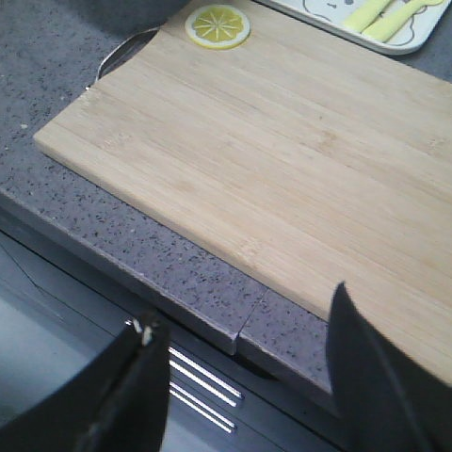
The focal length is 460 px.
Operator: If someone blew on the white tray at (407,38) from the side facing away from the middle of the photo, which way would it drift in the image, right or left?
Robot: left
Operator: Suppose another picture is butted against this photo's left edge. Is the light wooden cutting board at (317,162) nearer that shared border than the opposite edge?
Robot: no
